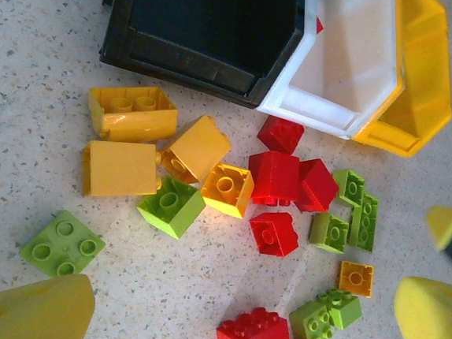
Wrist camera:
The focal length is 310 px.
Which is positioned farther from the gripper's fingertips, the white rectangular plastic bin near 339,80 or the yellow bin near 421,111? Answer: the yellow bin
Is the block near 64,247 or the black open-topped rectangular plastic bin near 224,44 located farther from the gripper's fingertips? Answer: the black open-topped rectangular plastic bin
